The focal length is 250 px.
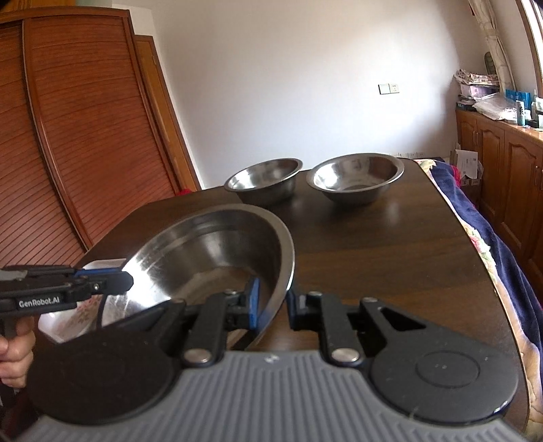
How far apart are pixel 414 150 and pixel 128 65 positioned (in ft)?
6.784

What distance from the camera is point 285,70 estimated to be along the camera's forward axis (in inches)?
68.38

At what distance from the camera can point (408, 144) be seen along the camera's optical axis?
1.733 metres

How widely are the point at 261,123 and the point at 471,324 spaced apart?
7.029 ft

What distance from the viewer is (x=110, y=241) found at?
1.565ft

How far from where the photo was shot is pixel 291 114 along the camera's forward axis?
192.5cm

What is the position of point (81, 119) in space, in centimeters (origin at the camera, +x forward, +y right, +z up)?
(79.6, -85.6, 47.2)

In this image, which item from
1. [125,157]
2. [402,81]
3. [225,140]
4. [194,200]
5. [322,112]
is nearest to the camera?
[194,200]

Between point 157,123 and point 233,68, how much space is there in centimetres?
99.4

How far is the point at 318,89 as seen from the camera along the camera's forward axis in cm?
174.9

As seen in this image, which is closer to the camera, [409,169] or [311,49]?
[409,169]

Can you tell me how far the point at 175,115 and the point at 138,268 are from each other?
2.464 metres

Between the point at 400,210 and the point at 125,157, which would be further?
the point at 125,157

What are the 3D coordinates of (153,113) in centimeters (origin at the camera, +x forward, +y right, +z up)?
(122.6, -70.2, 64.7)

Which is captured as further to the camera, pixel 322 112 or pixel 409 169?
pixel 322 112

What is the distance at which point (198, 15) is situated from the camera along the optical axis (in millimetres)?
1608

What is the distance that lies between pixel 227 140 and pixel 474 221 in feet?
6.727

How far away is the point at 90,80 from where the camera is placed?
802 millimetres

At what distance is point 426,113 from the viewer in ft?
5.100

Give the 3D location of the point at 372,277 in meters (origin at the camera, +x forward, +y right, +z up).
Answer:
(0.211, 0.085, -0.045)

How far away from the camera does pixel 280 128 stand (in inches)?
79.26

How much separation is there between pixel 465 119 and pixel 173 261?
6.521 ft

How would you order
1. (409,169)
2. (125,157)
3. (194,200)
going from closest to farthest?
(409,169)
(194,200)
(125,157)
